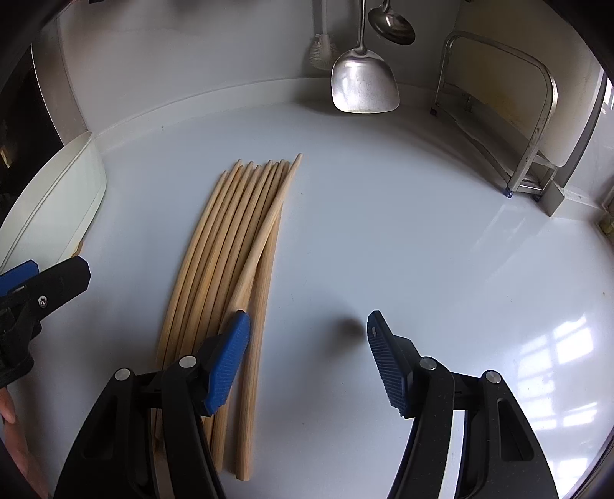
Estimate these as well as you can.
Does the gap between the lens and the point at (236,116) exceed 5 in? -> yes
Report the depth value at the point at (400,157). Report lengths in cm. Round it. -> 22 cm
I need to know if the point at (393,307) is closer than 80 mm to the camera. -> no
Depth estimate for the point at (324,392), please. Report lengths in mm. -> 106 mm
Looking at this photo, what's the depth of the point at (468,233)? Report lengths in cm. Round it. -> 16 cm
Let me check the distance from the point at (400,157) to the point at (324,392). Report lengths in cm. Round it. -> 22 cm
